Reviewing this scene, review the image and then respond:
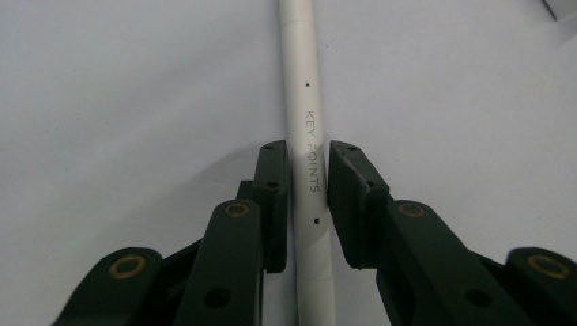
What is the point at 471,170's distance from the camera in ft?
0.381

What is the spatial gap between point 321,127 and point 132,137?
0.069 metres

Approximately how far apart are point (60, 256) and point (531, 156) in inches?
7.17

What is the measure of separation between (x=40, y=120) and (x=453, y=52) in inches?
6.37

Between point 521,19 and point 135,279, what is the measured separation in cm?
16.9

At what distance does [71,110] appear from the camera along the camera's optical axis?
0.107 m

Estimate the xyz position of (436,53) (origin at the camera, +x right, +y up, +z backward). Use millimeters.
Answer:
(61, 45, -120)

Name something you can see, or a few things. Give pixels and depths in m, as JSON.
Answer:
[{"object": "pen", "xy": [309, 128], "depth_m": 0.090}]

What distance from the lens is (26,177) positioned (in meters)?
0.103

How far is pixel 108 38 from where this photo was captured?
11.0cm

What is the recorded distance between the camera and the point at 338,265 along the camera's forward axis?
10.7 centimetres

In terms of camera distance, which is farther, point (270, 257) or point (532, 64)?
point (532, 64)

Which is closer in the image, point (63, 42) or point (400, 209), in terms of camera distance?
point (400, 209)

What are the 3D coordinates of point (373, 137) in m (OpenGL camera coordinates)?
(0.034, 0.010, -0.114)

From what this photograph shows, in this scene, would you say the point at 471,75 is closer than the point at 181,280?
No

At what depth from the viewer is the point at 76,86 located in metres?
0.108

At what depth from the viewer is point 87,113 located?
107mm

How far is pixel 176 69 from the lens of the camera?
11.1 centimetres
